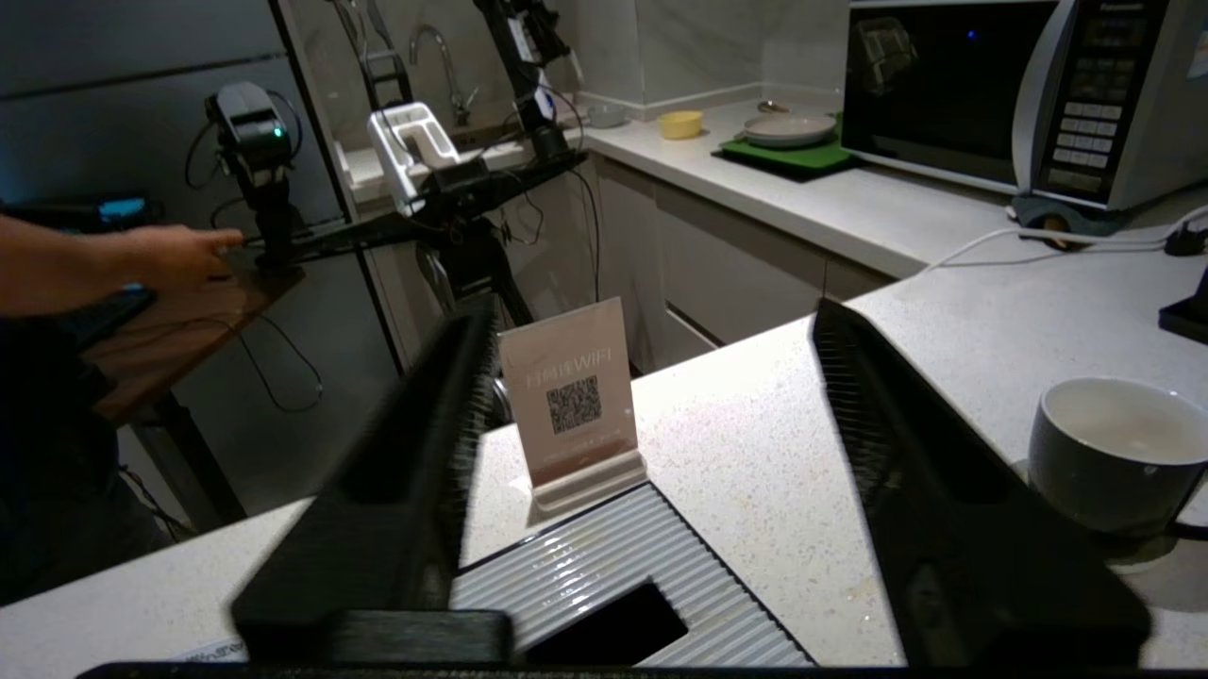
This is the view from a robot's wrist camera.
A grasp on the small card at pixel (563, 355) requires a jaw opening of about 3.9 in.
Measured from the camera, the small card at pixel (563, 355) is 18.4 in away.
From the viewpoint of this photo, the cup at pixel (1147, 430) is 15.8 in away.
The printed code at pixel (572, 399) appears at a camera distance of 19.3 in.
